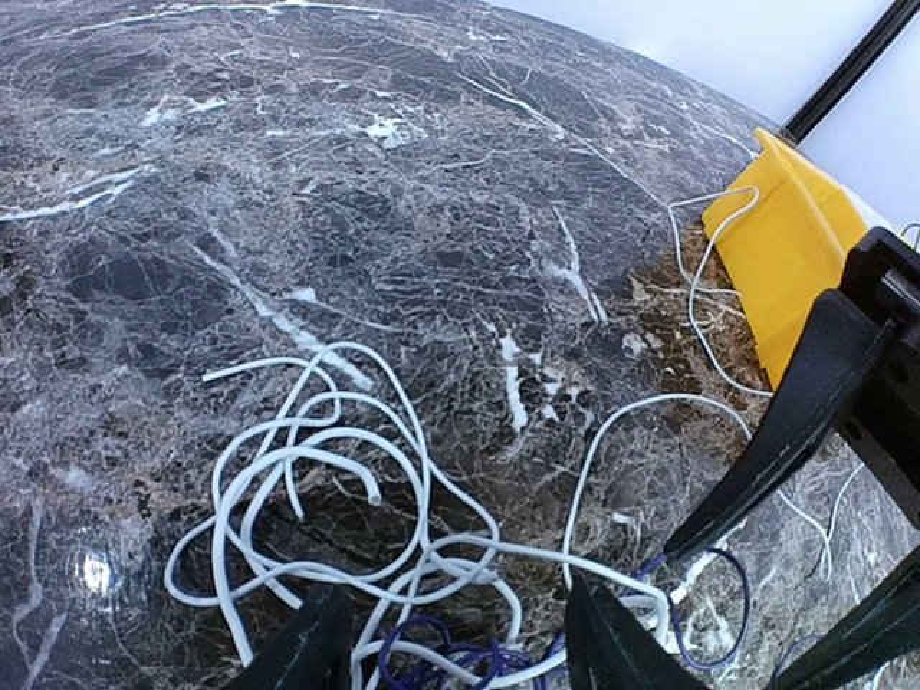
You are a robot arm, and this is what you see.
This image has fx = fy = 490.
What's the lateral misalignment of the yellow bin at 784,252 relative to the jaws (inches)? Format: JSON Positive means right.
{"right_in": 7.3}
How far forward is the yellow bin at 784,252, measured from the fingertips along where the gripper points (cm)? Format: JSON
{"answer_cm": 17.1}
